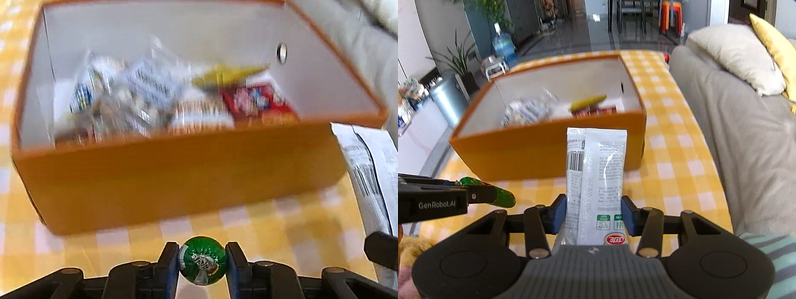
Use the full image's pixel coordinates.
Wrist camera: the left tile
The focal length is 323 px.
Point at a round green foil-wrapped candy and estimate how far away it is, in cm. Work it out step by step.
Location: (203, 260)
Edge pixels: (201, 236), (204, 285)
Size in the image = sqrt((204 - 201)**2 + (285 - 236)**2) = 49 px
Actual size ~ 2.2 cm
Depth = focal length * actual size / size in the image = 323 * 2.2 / 49 = 14.5 cm
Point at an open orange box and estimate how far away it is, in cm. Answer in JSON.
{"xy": [183, 183], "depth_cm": 23.7}
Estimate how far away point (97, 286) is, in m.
0.095
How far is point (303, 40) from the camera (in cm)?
35.2
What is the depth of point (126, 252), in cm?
26.2
